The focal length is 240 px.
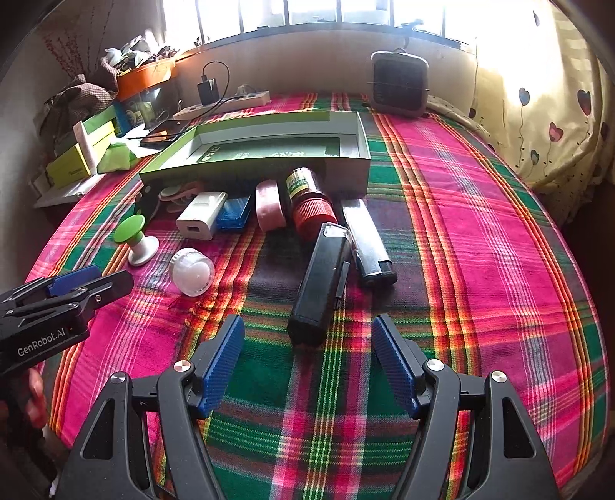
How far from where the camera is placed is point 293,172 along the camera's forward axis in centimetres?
17.7

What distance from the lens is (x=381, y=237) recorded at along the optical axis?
168 millimetres

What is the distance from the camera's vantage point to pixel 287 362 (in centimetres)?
11.5

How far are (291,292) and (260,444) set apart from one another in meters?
0.090

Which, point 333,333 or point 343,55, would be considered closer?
point 333,333

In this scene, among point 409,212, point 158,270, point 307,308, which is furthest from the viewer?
point 409,212

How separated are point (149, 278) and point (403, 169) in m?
0.266

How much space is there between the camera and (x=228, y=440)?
0.087 metres

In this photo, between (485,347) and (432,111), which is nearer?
(485,347)

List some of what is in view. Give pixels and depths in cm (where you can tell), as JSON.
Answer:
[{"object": "curtain", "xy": [546, 96]}, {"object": "shallow green box", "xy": [215, 169], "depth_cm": 19.7}, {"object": "pink roll", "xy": [270, 206], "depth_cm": 16.4}, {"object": "white jar", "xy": [192, 271], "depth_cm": 13.2}, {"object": "black-and-silver lighter", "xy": [369, 240], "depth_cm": 15.2}, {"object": "white charger", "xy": [202, 219], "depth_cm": 16.4}]

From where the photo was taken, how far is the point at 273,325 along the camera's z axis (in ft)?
0.425

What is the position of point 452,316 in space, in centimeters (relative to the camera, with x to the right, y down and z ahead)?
(9.0, 3.6, 12.2)

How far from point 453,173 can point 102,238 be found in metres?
0.417

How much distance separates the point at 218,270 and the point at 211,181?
10.2 cm

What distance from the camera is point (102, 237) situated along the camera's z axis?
0.198 meters

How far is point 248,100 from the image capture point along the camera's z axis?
0.452 meters

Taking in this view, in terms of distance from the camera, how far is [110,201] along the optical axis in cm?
25.5

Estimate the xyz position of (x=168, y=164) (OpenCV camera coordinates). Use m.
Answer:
(-0.178, -0.121, 0.252)
